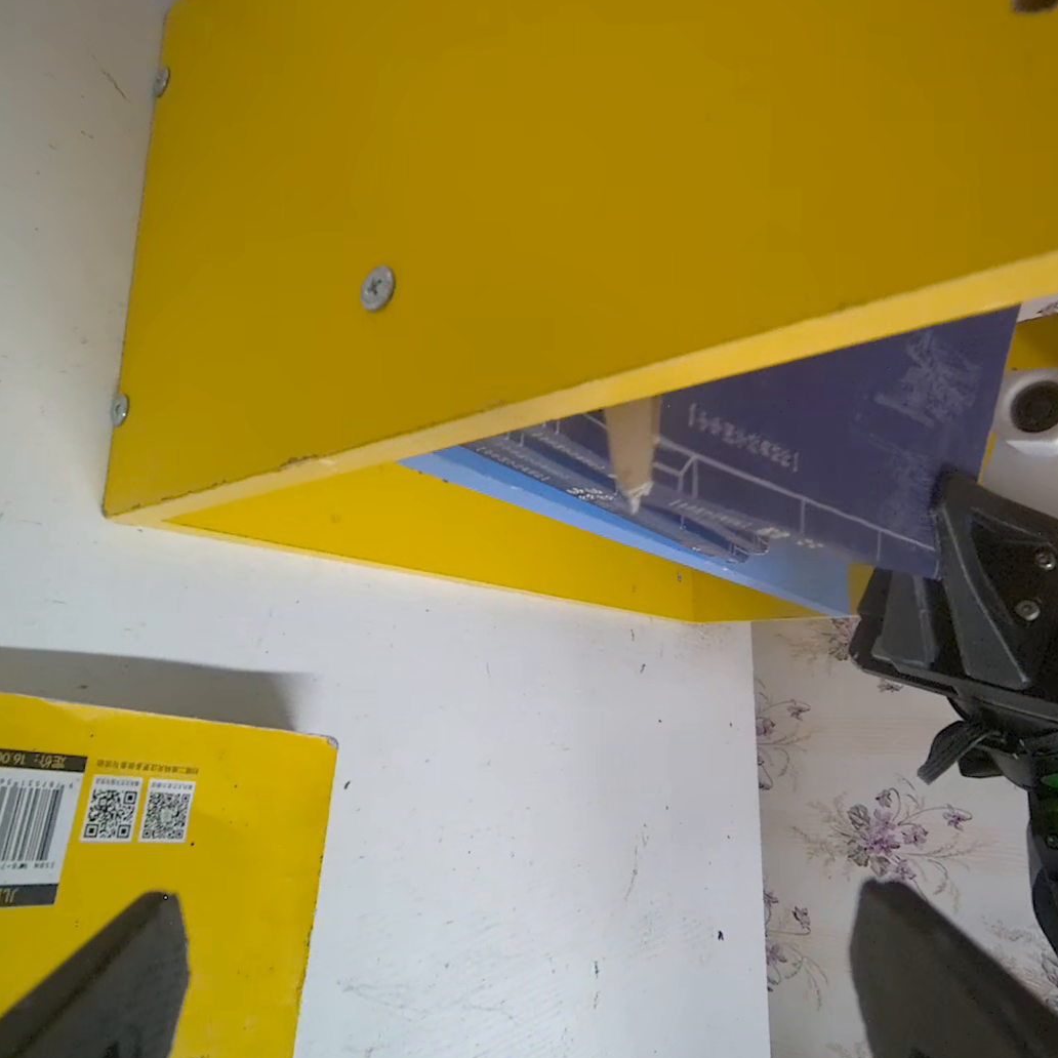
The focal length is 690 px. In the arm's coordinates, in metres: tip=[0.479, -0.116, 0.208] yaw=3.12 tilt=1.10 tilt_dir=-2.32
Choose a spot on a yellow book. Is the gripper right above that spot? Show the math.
Yellow book: at (24, 810)
Going straight down, the gripper lands at: (19, 825)
Gap right in the picture ≈ 0.000 m
Gap up in the picture ≈ 0.004 m
Picture right, in the arm's axes = (cos(yaw), sin(yaw)) = (cos(3.12), sin(3.12)) = (-1.000, 0.022)
Picture up, in the arm's axes = (-sin(yaw), cos(yaw)) = (-0.022, -1.000)
Move = gap right · picture right + gap up · picture up = 0.000 · (-1.000, 0.022) + 0.004 · (-0.022, -1.000) = (0.000, -0.004) m
New position = tip + move = (0.479, -0.116) + (0.000, -0.004) = (0.479, -0.120) m
Length of the move = √(0.000² + (-0.004)²) = 0.004 m
Lined up (within 0.02 m)? 0.004 < 0.02, so yes
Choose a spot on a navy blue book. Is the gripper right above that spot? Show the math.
Navy blue book: at (803, 455)
Going straight down, the gripper lands at: (19, 825)
Gap right in the picture ≈ 0.113 m
Gap up in the picture ≈ 0.094 m
Picture right, in the arm's axes = (cos(yaw), sin(yaw)) = (cos(3.12), sin(3.12)) = (-1.000, 0.022)
Picture up, in the arm's axes = (-sin(yaw), cos(yaw)) = (-0.022, -1.000)
Move = gap right · picture right + gap up · picture up = 0.113 · (-1.000, 0.022) + 0.094 · (-0.022, -1.000) = (-0.115, -0.092) m
New position = tip + move = (0.479, -0.116) + (-0.115, -0.092) = (0.364, -0.208) m
Length of the move = √((-0.115)² + (-0.092)²) = 0.147 m
Lined up (within 0.02 m)? 0.147 ≥ 0.02, so no
